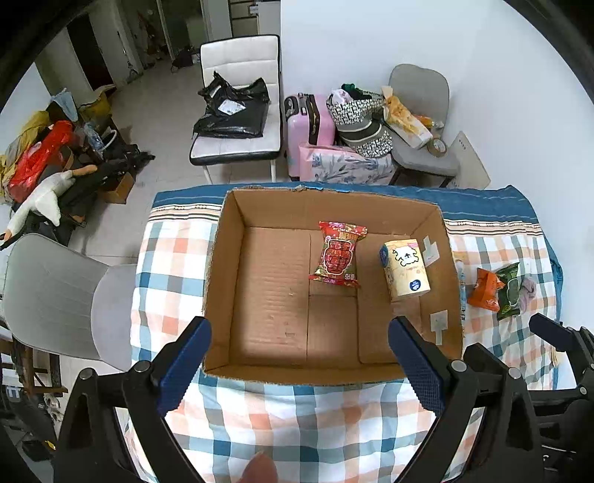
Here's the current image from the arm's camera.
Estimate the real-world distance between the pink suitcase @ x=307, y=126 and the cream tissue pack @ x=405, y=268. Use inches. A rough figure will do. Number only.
35
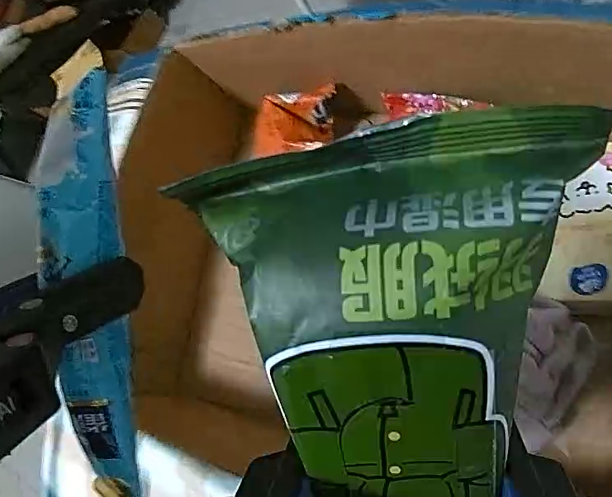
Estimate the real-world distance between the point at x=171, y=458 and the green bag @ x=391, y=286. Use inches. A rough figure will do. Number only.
14
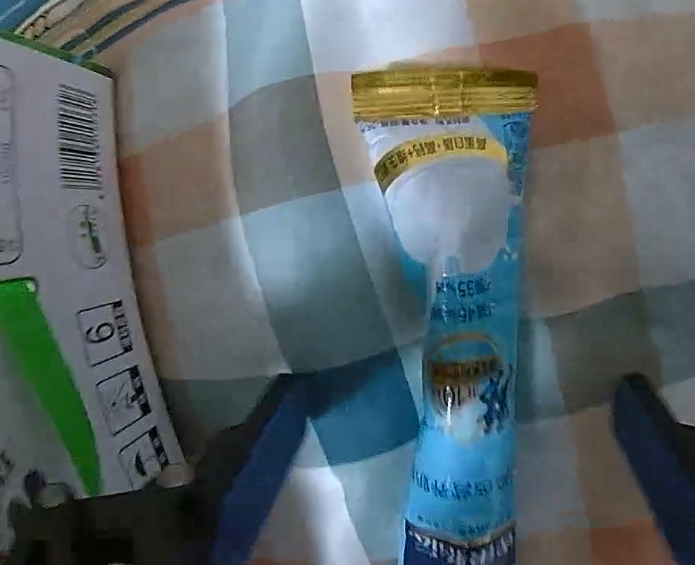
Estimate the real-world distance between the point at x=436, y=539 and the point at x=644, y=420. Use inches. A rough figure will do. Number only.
3
